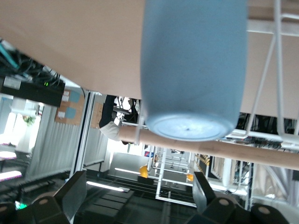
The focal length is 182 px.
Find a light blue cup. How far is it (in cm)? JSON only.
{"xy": [194, 70], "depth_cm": 10.3}
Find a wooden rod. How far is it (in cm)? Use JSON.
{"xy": [233, 151], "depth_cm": 15.0}
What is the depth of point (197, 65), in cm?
10.4
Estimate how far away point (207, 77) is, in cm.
10.3
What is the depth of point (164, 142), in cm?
15.7
